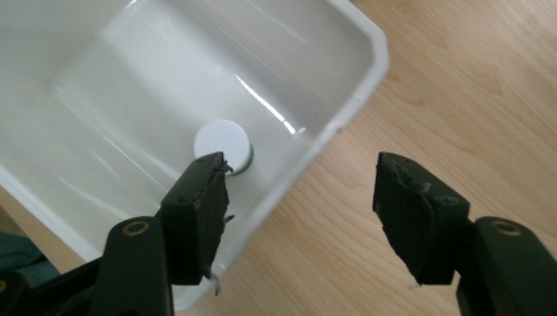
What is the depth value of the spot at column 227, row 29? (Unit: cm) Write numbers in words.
Twenty-seven centimetres.

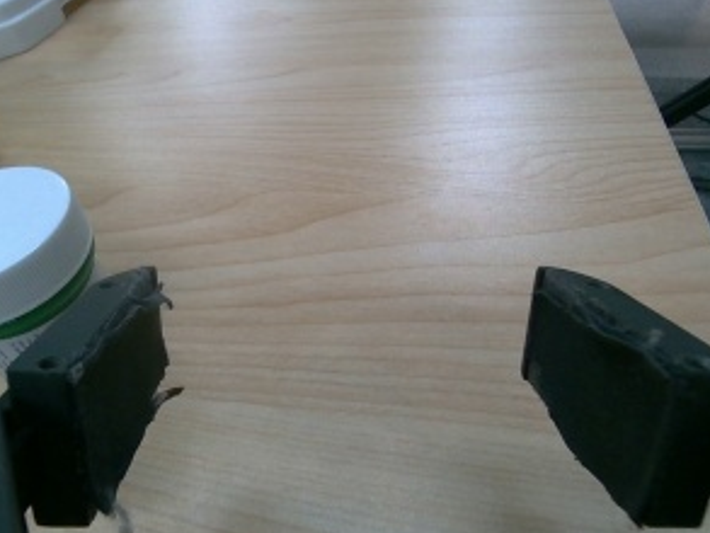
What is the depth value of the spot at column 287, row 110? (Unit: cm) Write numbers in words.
Twenty-three centimetres.

